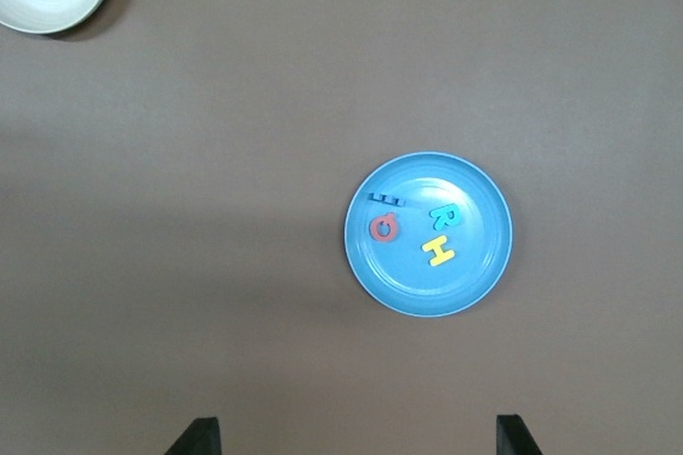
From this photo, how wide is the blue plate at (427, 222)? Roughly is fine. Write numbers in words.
one hundred ninety-seven millimetres
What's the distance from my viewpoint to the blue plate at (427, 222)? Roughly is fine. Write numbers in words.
five hundred sixty-nine millimetres
